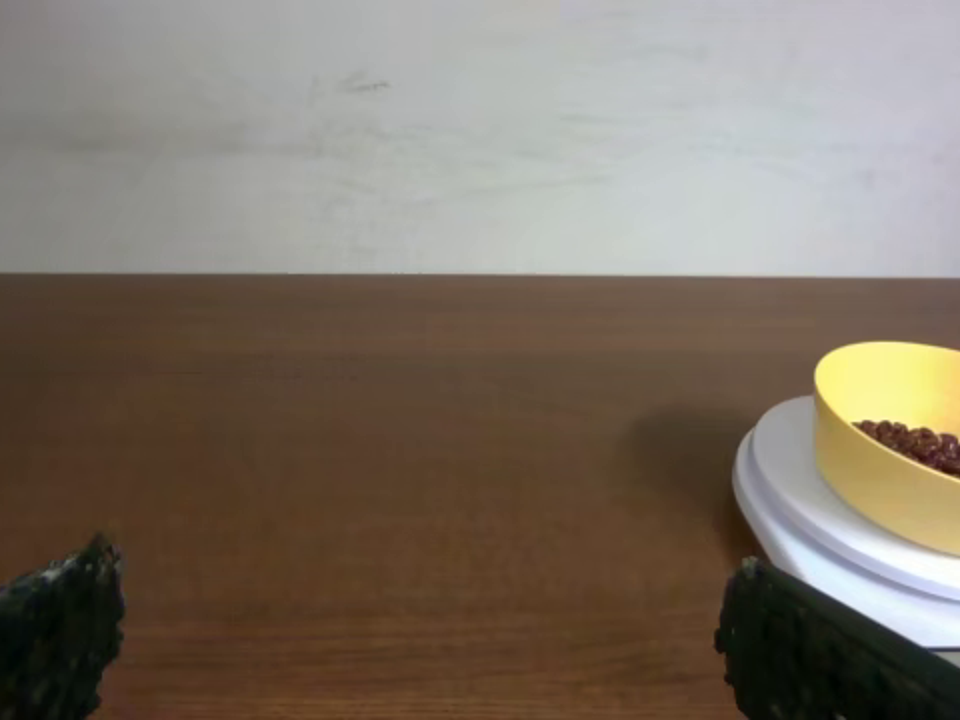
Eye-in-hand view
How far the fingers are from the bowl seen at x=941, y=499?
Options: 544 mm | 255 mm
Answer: 255 mm
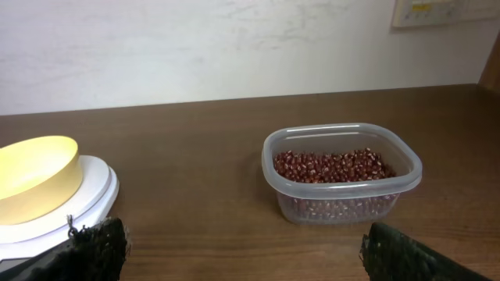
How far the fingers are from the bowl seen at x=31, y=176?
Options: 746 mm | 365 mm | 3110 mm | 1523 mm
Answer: 365 mm
